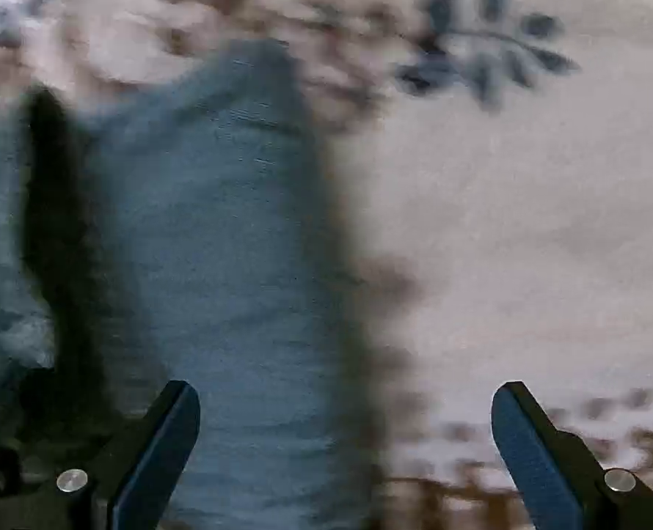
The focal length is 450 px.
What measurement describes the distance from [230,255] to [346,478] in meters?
0.100

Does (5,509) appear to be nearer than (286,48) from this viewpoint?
Yes

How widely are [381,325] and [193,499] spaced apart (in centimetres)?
12.7

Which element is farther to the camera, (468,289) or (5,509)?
(468,289)

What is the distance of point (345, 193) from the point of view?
17.2 cm

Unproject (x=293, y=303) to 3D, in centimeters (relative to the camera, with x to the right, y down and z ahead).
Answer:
(-1.2, 1.4, 16.6)

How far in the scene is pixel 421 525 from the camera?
0.553 feet

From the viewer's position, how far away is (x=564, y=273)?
146mm

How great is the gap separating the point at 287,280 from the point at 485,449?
0.101 meters

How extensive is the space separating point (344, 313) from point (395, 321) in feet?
0.064

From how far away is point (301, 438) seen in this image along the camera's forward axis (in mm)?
168

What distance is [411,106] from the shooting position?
16.0 centimetres

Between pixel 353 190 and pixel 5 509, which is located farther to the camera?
pixel 353 190

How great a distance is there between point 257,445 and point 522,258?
0.127 m

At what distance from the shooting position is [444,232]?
6.32 inches

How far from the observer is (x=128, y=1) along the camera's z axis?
8.14 inches

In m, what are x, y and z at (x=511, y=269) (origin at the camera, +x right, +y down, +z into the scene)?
(0.066, 0.002, 0.153)

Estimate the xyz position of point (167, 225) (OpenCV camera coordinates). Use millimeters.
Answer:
(-67, -17, 182)

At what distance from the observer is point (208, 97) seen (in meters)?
0.169

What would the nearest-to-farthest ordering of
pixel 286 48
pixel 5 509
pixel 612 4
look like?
pixel 5 509 → pixel 612 4 → pixel 286 48

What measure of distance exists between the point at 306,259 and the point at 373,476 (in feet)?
0.310

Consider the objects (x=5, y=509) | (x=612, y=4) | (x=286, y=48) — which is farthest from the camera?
(x=286, y=48)

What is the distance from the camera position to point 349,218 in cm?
17.2
